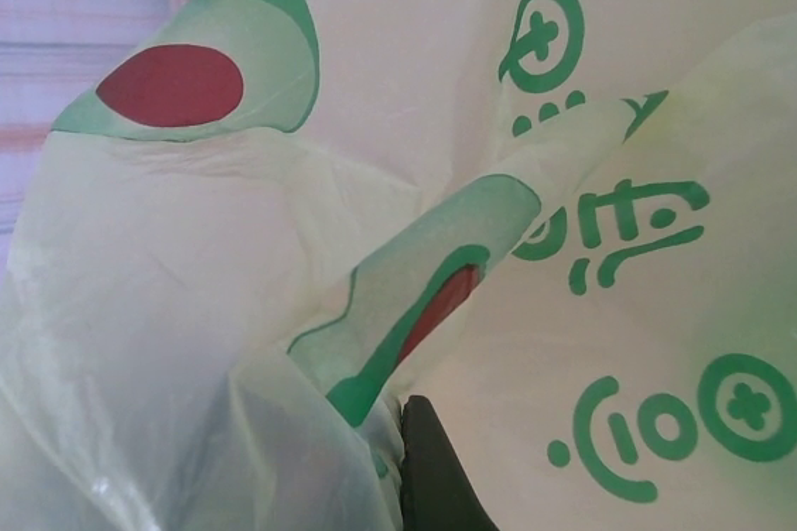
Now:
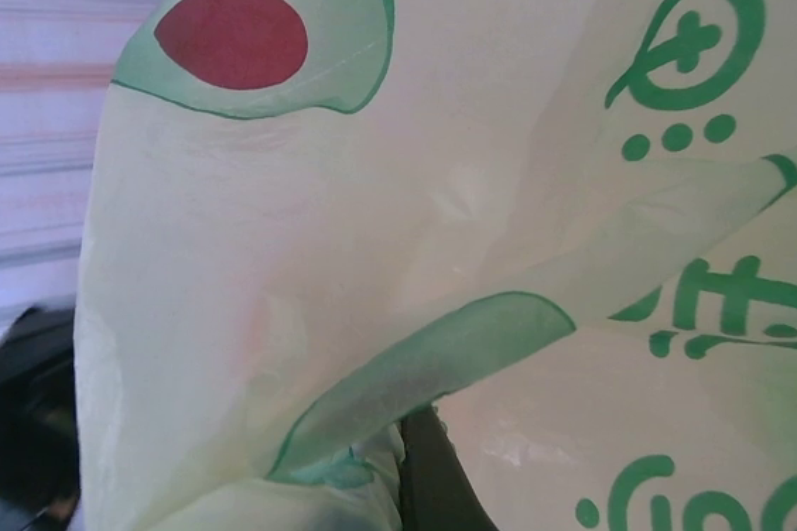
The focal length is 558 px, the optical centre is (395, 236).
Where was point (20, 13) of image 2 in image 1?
[13, 76]
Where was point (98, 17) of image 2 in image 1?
[89, 78]
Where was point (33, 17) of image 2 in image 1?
[26, 80]
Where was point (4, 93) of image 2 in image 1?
out of view
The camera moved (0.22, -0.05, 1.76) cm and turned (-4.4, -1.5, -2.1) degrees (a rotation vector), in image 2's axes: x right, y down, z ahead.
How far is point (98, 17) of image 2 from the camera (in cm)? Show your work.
Match in image 1: (89, 78)
Lens distortion: small
With the camera's turn undone = (89, 78) rotated by (4.4, 1.5, 2.1) degrees = (107, 22)
Parallax in x = 107 - 98 = 9 px, too small to triangulate
Depth by eye ≈ 71.1 cm
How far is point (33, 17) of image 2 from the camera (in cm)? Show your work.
Match in image 1: (26, 80)
Lens distortion: small
With the camera's turn undone = (26, 80) rotated by (4.4, 1.5, 2.1) degrees = (44, 22)
Parallax in x = 44 - 33 = 11 px
Pixels from centre = 44 - 395 = -351 px
Depth = (focal length × move right - pixels from centre × move ahead) / parallax = (558 × 0.22 - (-351) × 1.76) / 11 = (122.76 - (-617.76)) / 11 = 740.52 / 11 = 67.3 cm
